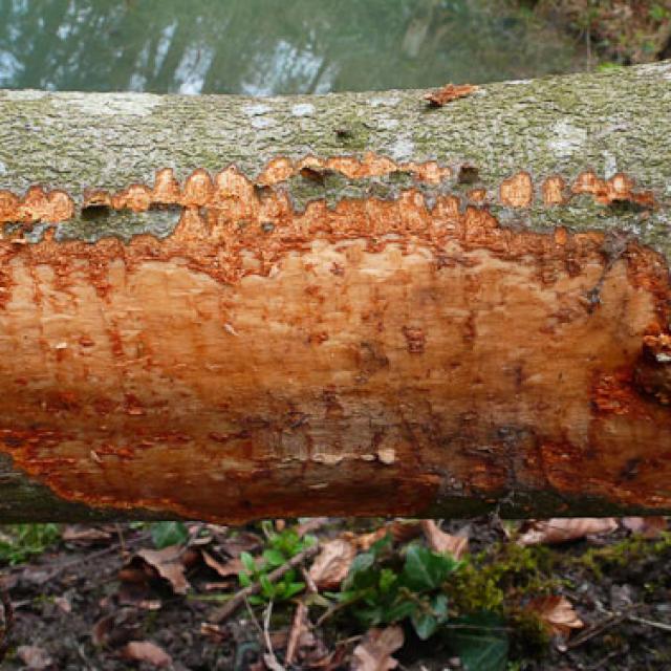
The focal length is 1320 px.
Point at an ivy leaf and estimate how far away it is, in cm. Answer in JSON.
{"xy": [426, 568], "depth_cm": 113.8}
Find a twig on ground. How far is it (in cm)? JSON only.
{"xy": [257, 585], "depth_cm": 119.4}
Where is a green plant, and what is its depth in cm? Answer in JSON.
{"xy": [397, 587], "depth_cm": 114.9}
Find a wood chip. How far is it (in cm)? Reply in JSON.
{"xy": [449, 93], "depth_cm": 86.0}
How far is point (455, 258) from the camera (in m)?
0.823
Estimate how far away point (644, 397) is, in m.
0.835
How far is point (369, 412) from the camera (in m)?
0.846
